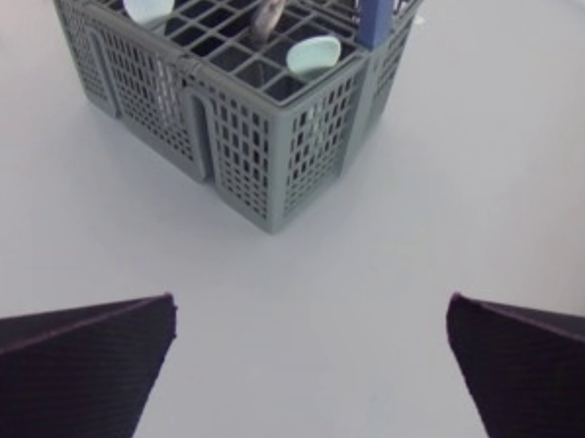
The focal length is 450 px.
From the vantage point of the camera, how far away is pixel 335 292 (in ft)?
0.883

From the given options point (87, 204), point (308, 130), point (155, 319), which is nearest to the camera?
point (155, 319)

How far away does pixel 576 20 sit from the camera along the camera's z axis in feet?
1.555

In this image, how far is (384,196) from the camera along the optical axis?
306mm

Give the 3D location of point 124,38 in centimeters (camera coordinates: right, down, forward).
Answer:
(-9.7, -10.1, 22.6)

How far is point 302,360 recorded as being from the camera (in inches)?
9.71

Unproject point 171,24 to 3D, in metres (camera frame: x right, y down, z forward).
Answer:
(-0.066, -0.103, 0.217)

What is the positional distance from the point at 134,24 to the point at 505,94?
0.330 m

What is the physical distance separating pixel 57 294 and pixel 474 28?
0.467 metres

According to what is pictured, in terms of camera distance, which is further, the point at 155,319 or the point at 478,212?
the point at 478,212

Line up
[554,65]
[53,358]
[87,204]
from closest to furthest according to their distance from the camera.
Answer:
[53,358], [87,204], [554,65]

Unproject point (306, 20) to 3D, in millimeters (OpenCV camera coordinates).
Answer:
(6, -102, 214)

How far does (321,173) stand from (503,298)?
14.8 cm

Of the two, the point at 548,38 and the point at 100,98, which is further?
the point at 548,38

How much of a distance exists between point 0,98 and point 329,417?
0.380 metres

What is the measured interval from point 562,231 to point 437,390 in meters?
0.164

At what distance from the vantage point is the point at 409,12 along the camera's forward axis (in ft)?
0.752

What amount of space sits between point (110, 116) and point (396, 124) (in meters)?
0.229

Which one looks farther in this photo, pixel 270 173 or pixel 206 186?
pixel 206 186

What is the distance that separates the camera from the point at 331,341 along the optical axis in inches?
9.98

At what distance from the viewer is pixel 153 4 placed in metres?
0.202

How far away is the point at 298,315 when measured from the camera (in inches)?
10.26

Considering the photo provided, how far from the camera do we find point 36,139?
316 millimetres
